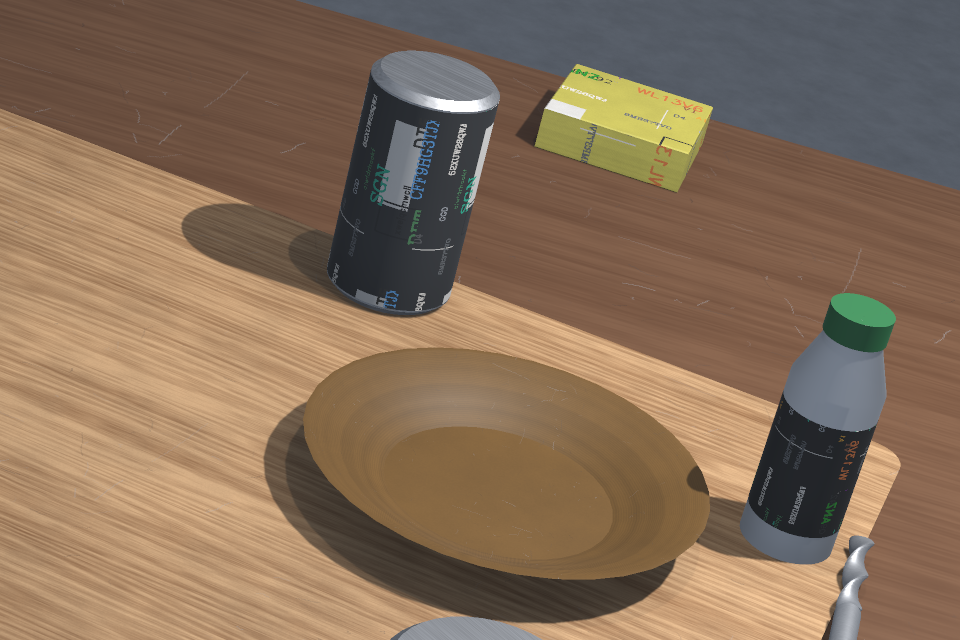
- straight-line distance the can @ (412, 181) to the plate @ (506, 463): 16 centimetres.
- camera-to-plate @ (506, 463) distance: 114 centimetres.
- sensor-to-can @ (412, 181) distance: 121 centimetres.
